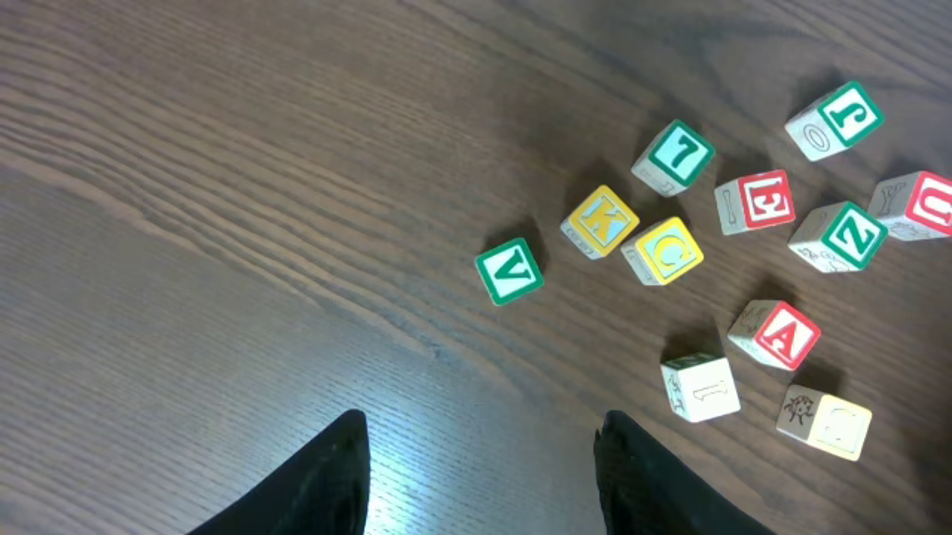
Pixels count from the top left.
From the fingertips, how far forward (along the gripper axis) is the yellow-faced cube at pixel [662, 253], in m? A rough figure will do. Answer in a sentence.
Along the tool axis, the yellow-faced cube at pixel [662, 253] sits beyond the tool tip by 0.18 meters.
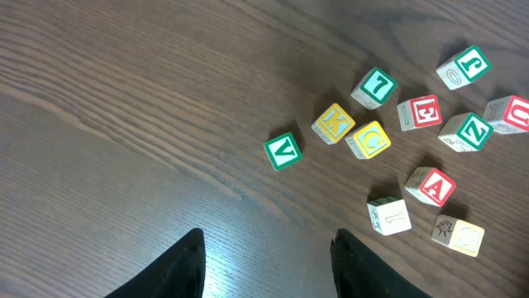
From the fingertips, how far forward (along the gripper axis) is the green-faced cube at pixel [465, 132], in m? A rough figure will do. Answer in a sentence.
Along the tool axis, the green-faced cube at pixel [465, 132] sits beyond the tool tip by 0.18 meters.
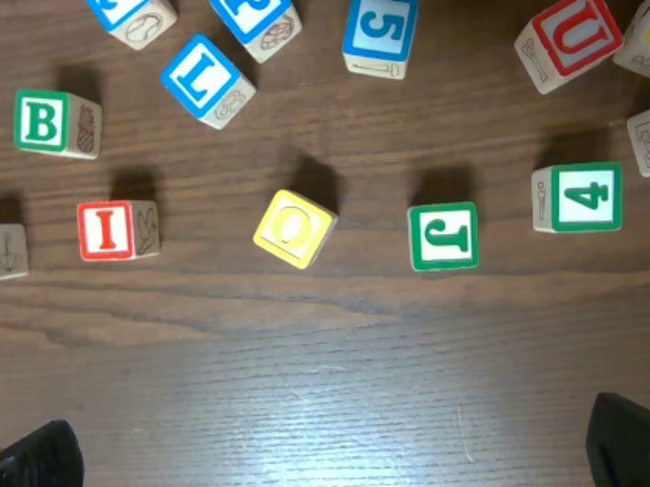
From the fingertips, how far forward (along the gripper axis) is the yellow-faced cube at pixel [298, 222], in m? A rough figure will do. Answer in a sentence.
Along the tool axis, the yellow-faced cube at pixel [298, 222] sits beyond the tool tip by 0.15 meters.
